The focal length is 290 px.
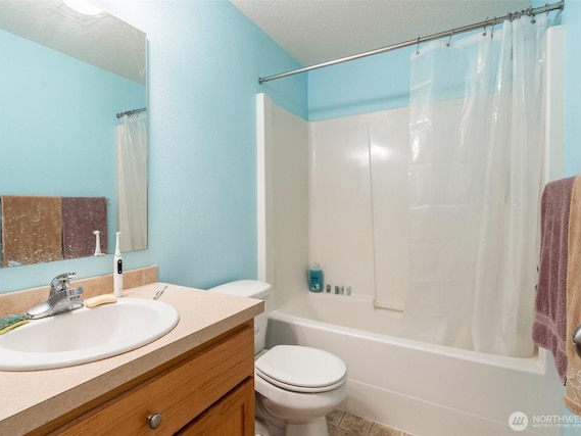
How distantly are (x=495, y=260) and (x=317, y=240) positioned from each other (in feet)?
4.34

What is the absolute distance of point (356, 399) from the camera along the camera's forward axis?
5.35 feet

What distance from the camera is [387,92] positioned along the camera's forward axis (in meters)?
2.32

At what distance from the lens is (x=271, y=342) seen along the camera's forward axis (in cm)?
182

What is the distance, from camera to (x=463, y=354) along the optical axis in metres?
1.43

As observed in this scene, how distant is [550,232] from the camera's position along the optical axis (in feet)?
3.23

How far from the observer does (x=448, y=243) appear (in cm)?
174

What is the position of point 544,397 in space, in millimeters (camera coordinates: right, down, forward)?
(1084, 769, 1308)

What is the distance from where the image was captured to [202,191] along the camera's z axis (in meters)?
1.48

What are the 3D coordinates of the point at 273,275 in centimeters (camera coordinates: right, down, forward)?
(-13, 40, 204)

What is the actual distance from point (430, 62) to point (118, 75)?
167 centimetres

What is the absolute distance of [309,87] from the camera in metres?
2.62

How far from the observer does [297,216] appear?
244 centimetres

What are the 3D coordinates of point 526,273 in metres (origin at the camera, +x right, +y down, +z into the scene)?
(1.14, 0.27, 1.48)

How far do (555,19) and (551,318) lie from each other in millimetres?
1440

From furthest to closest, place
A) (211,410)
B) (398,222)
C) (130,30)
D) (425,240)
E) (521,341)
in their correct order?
(398,222) → (425,240) → (521,341) → (130,30) → (211,410)

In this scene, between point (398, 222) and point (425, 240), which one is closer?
point (425, 240)

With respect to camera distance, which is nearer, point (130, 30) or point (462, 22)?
point (130, 30)

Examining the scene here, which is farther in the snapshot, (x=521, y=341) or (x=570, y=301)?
(x=521, y=341)

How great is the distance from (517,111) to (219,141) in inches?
60.0

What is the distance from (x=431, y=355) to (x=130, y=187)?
1.58m

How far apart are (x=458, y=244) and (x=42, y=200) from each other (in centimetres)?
194

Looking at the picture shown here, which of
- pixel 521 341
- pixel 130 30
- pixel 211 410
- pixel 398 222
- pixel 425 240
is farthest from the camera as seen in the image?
pixel 398 222
